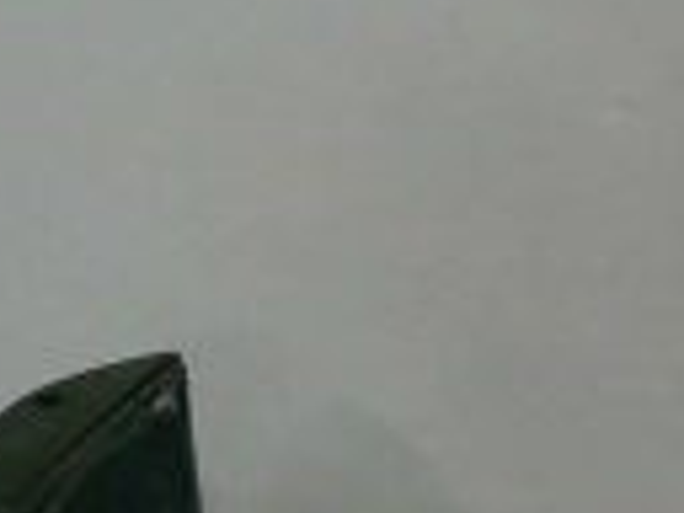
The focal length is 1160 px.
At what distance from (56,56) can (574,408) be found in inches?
2.81

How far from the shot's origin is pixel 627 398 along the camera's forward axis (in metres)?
0.104

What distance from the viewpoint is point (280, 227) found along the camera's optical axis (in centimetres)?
12.1

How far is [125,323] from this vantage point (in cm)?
11.9

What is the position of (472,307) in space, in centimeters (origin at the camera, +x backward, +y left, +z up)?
(-11.2, -1.3, -0.5)

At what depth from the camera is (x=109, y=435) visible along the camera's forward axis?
80 millimetres

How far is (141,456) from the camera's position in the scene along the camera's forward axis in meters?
0.082

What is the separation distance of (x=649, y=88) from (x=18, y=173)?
2.61 inches

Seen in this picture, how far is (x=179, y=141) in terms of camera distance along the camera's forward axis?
5.11 inches

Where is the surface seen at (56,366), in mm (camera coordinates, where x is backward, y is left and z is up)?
(-118, 26, -11)

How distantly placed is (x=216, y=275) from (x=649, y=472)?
0.154 ft

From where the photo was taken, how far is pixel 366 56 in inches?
5.16

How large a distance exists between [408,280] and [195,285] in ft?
0.068

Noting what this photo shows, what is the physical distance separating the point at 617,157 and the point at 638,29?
0.018 meters

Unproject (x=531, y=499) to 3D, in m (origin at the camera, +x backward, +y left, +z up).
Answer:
(-0.101, -0.017, -0.022)

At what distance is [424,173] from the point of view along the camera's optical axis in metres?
0.122

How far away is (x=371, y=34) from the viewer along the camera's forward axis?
0.133 meters

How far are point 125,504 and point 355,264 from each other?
0.043 m
